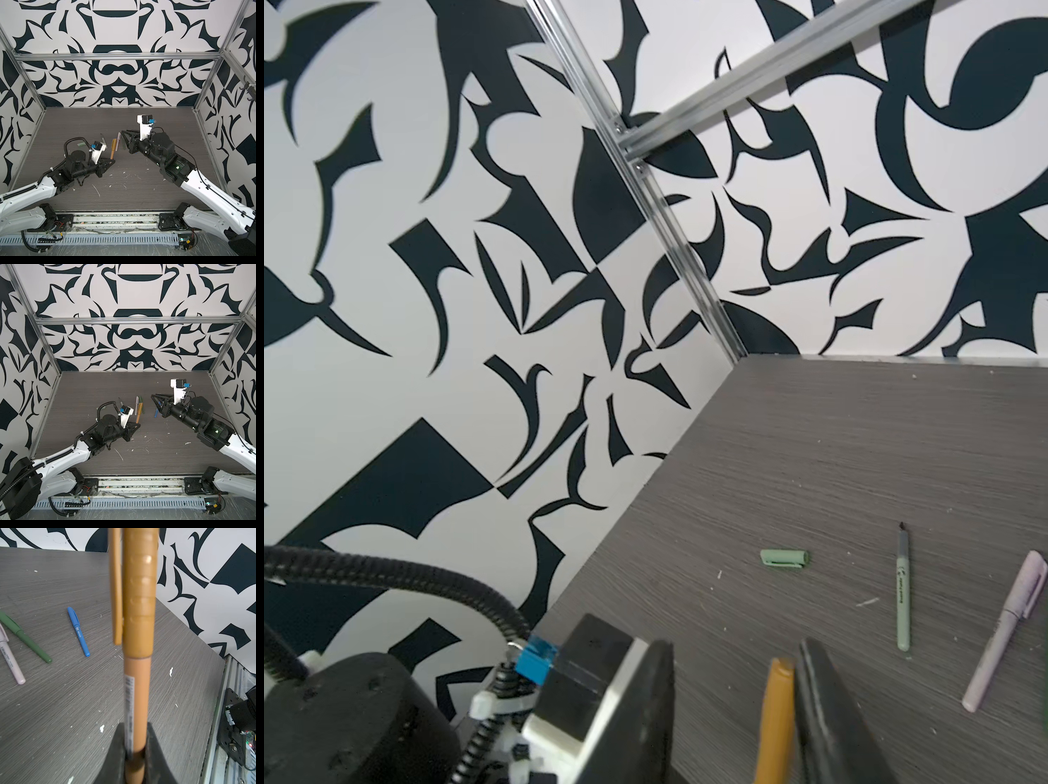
**Question:** Tell me if the pink pen @ [1006, 631] is beyond 0.5 m from the camera. Write 1 for yes and 0 for no.
**Answer:** 0

**Question:** Tell me if the pale green cap @ [783, 558] is beyond 1 m from the camera. Write 1 for yes and 0 for no.
**Answer:** 0

**Question:** Tell me if the pale green pen @ [902, 593] is beyond 0.17 m from the camera. Write 1 for yes and 0 for no.
**Answer:** 1

**Question:** Tell me if point [856, 11] is beyond 0.3 m from the camera. Write 1 for yes and 0 for no.
**Answer:** 1

**Question:** Tell me if point [479, 270] is beyond 0.9 m from the camera. Write 1 for yes and 0 for no.
**Answer:** 0

**Question:** Tell me if point [436, 21] is beyond 1 m from the camera. Write 1 for yes and 0 for no.
**Answer:** 0

